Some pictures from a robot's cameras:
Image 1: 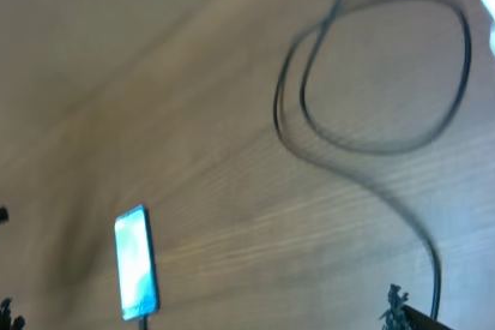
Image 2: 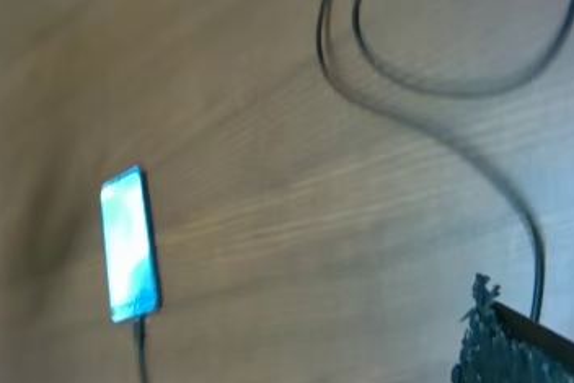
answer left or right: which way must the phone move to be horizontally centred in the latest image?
right
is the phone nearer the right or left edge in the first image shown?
left
